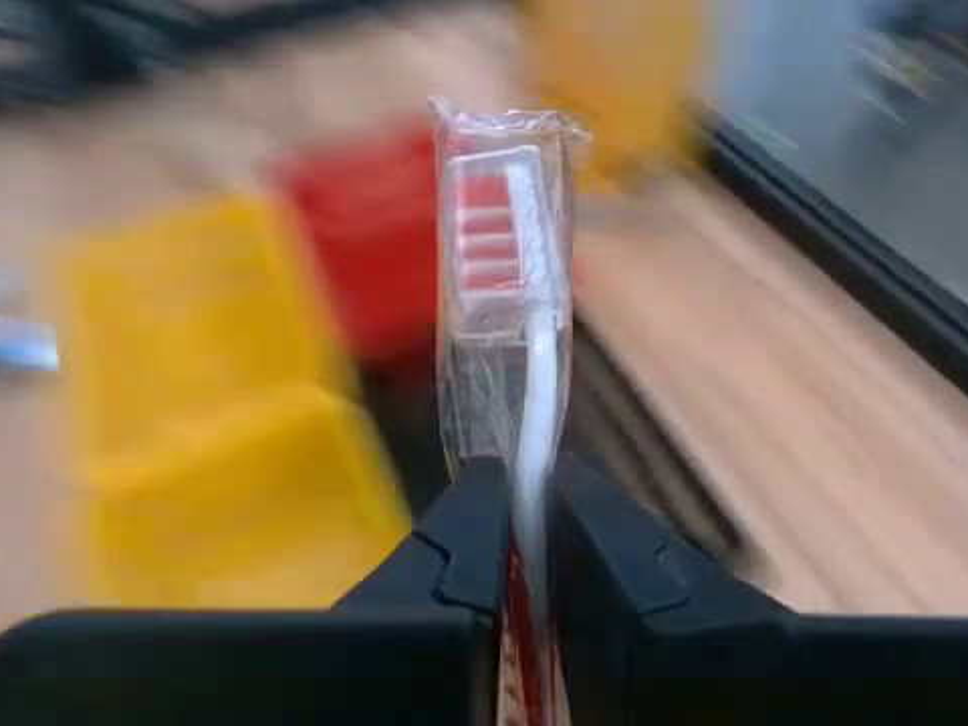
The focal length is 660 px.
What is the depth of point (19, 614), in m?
0.284
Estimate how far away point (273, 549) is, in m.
0.293
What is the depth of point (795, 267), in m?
0.393
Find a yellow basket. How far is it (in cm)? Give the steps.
Position in the image: (245, 515)
Opposite edges: (76, 423), (346, 395)
Span in pixels = sqrt((346 - 76)**2 + (423 - 395)**2) = 271 px
Real span ~ 11.3 cm
Distance = focal length * real span / span in pixels = 660 * 11.3 / 271 = 27.5 cm
